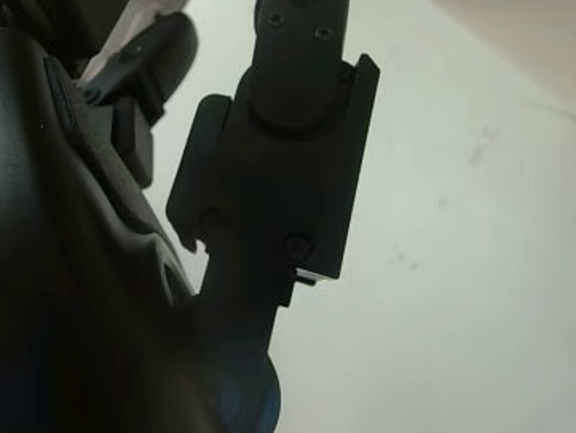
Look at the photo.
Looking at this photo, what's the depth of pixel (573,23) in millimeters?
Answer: 121mm.
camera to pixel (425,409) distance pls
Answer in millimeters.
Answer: 294mm.
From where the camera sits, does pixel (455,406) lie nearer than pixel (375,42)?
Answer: Yes.
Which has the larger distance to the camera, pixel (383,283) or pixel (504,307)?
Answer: Pixel (383,283).
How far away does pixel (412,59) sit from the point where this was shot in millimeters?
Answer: 326mm.
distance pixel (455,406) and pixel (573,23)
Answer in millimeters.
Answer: 217mm.
